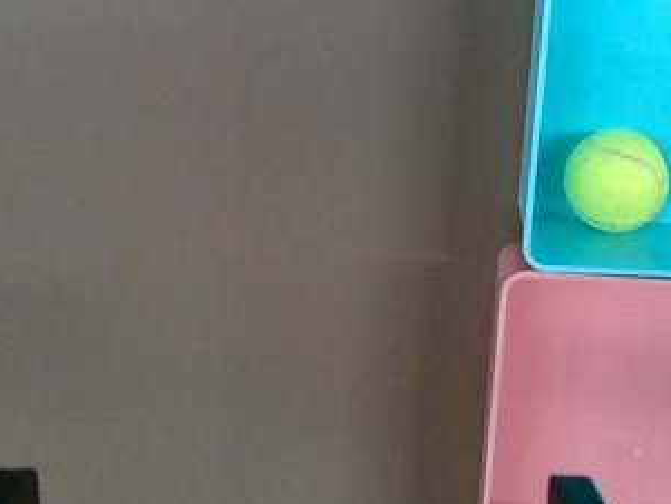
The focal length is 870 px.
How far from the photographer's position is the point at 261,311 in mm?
633

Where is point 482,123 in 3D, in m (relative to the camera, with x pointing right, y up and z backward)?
(0.100, 0.088, -0.582)

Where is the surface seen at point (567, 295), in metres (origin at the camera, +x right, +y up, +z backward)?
(0.164, -0.030, -0.612)

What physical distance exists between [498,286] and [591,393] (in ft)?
0.46

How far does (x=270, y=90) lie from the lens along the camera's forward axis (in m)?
0.59

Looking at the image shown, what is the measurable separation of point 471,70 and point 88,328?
1.101ft

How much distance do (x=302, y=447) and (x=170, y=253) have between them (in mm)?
176

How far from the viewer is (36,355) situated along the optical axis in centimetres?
65.8

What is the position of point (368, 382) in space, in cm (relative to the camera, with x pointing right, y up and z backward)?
(2.5, -9.4, -64.2)

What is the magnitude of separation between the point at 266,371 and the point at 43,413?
0.18 meters

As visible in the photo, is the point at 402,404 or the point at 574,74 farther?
the point at 402,404

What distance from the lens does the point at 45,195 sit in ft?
2.04

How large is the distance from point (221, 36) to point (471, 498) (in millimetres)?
385

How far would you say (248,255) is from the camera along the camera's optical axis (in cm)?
62.2

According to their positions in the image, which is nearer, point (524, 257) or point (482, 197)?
point (524, 257)

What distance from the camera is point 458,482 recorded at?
2.163 ft

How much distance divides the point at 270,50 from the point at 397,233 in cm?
15.4

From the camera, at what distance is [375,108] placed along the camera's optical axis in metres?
0.58

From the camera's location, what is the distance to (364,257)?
2.017ft

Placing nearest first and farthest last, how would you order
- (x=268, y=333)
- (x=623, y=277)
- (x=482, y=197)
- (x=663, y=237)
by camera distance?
(x=623, y=277)
(x=663, y=237)
(x=482, y=197)
(x=268, y=333)

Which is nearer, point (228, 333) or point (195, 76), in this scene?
point (195, 76)

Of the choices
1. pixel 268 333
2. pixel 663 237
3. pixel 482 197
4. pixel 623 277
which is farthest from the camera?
pixel 268 333

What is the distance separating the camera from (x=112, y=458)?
2.221 feet
